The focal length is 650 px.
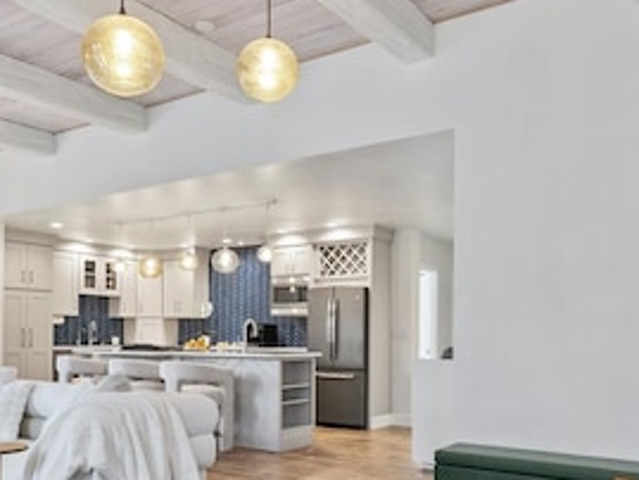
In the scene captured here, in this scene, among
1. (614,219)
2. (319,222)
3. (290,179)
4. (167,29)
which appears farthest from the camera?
(319,222)

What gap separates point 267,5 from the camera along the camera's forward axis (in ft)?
15.1

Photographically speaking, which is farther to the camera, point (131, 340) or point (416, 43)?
point (131, 340)

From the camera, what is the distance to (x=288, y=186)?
6.35 metres

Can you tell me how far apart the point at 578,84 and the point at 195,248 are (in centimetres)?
724

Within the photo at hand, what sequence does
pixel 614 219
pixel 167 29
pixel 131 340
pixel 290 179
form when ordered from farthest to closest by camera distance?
pixel 131 340 → pixel 290 179 → pixel 167 29 → pixel 614 219

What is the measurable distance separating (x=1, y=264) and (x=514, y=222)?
22.5ft

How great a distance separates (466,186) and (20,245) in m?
6.82

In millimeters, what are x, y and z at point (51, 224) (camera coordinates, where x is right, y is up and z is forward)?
(-3444, 143, 8496)

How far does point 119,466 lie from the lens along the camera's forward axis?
339 cm

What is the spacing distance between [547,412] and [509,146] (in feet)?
5.74

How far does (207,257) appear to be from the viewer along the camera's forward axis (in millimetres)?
10738

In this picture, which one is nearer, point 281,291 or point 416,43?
point 416,43

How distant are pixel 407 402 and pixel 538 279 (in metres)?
5.15

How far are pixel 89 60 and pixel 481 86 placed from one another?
277cm

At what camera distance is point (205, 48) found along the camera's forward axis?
17.2 ft

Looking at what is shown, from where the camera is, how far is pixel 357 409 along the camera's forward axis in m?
8.39

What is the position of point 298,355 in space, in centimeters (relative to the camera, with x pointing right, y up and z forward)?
(-24, -133, 726)

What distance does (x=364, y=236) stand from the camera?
8.78 metres

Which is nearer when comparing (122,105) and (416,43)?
(416,43)

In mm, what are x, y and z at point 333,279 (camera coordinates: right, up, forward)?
(191, -584, 8926)

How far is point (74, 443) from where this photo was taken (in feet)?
11.0

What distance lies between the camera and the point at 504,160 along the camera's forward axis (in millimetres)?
4440
